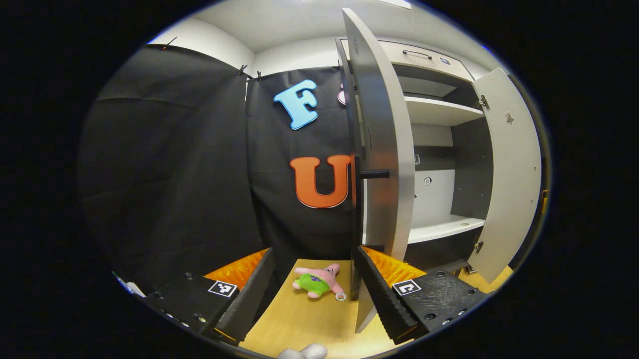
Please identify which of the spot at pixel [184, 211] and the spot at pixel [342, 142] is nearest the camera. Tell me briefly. Closer: the spot at pixel [184, 211]
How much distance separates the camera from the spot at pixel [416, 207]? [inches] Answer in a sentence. The depth is 24.0 inches.
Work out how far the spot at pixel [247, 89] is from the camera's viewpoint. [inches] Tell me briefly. 31.4 inches.
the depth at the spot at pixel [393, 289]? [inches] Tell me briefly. About 2.5 inches from the camera.
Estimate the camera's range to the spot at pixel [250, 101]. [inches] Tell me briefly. Around 31.6 inches.
